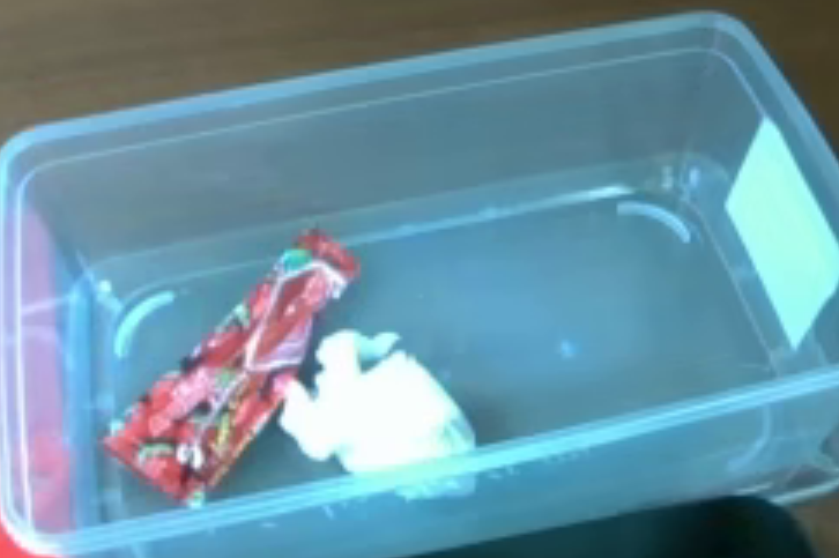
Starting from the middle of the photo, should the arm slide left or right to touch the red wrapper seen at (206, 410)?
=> left
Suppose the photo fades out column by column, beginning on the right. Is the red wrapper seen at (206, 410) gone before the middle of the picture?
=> no
